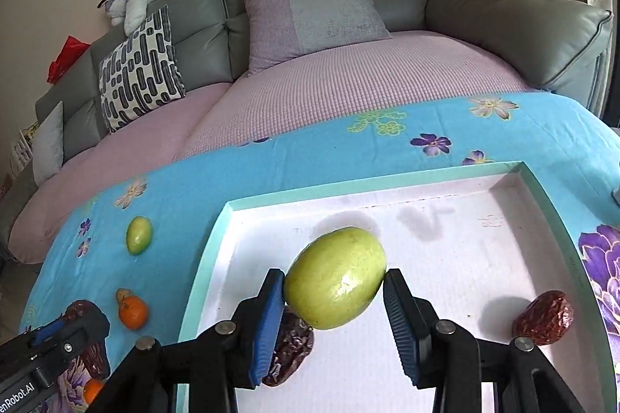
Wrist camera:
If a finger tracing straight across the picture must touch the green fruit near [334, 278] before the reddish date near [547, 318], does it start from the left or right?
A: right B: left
B
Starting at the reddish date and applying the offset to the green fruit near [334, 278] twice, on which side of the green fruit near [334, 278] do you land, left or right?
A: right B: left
B
